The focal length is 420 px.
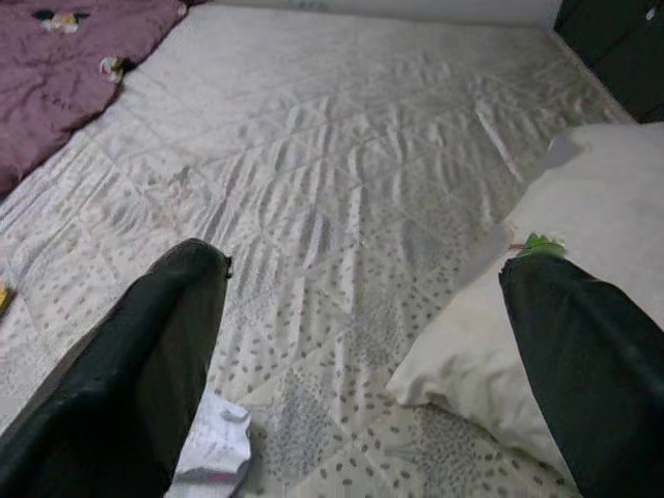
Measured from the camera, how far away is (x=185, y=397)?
0.248 feet

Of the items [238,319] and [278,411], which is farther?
[238,319]

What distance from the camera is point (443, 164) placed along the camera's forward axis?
0.761 meters

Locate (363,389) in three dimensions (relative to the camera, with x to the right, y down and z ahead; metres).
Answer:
(0.036, 0.152, 0.455)

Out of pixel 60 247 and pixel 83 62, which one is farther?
pixel 83 62

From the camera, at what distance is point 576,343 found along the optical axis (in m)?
0.074

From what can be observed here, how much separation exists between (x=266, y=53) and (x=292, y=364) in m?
0.869

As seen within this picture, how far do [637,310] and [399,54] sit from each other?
115.5 centimetres

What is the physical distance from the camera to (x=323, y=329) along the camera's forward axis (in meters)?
0.505

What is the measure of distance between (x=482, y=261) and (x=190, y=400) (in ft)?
1.432

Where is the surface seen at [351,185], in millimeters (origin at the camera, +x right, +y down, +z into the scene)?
(35, -105, 703)

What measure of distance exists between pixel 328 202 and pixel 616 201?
0.382 meters

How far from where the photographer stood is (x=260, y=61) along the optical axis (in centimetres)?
102.9

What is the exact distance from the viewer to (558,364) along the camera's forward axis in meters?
0.080

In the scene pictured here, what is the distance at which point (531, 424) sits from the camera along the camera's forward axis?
0.358 meters

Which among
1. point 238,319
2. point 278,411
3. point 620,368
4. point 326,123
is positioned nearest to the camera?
point 620,368

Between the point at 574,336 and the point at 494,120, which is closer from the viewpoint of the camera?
the point at 574,336

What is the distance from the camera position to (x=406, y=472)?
400mm

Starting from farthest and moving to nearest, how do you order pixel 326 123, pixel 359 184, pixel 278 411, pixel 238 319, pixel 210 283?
pixel 326 123, pixel 359 184, pixel 238 319, pixel 278 411, pixel 210 283

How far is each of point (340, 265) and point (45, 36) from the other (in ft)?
3.218

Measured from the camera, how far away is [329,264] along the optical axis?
58.0 cm

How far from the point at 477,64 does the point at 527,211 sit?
73.2 cm

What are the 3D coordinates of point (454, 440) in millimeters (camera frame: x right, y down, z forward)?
(125, 192, 423)
